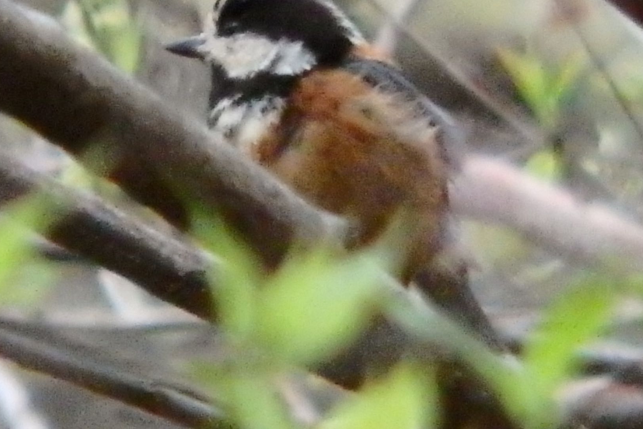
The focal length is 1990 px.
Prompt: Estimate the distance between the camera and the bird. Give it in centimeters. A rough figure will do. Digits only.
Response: 50

